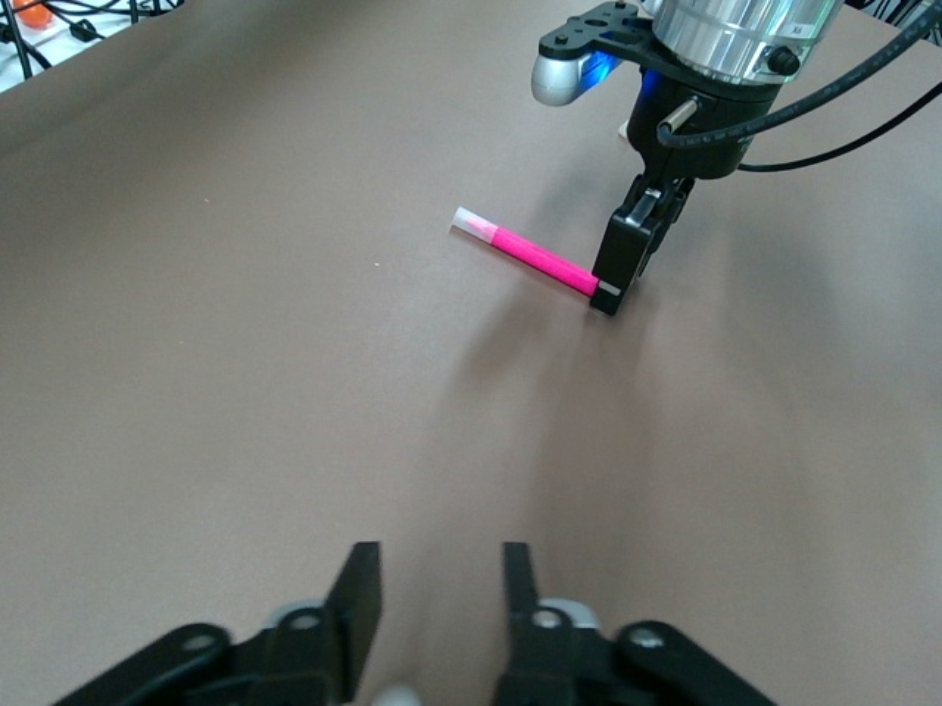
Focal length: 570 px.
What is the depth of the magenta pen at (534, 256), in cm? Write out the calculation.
Physical span: about 12.6 cm
Opposite edges: (455, 215), (596, 288)
Span in the image = sqrt((596 - 455)^2 + (288 - 215)^2) = 159 px
Depth = focal length * physical span / span in the image = 570 * 12.6 / 159 = 45.2 cm
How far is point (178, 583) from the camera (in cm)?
28.0
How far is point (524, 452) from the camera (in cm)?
36.3
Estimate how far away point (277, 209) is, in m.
0.42
